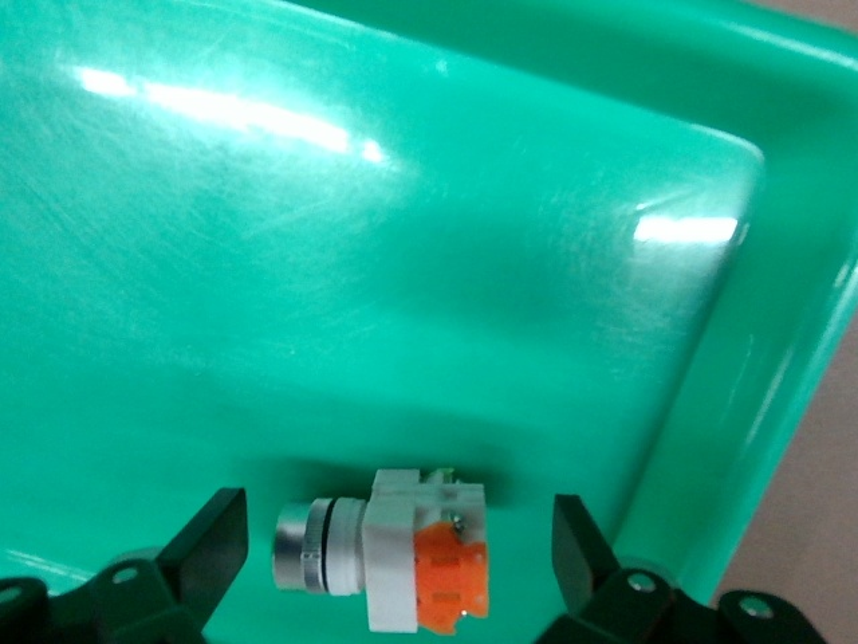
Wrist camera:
Q: in the gripper's own frame, how should the end effector translate to align with the green tray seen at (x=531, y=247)?
Answer: right 3.9 cm, up 8.6 cm
